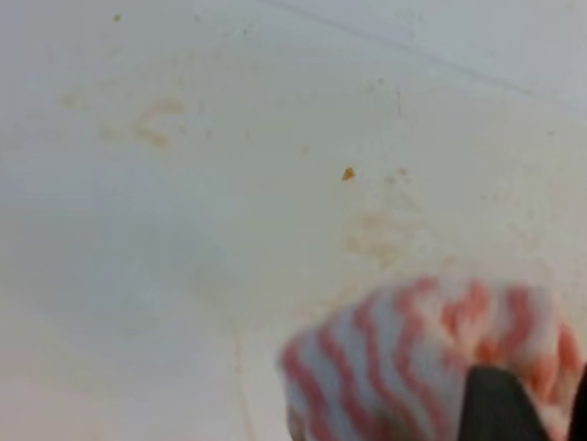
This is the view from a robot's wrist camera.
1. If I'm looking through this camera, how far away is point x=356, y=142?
38.3 cm
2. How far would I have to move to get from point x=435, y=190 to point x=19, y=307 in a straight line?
22.8 cm
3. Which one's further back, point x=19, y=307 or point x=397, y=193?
Point x=397, y=193
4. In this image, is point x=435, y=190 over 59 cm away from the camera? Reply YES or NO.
NO
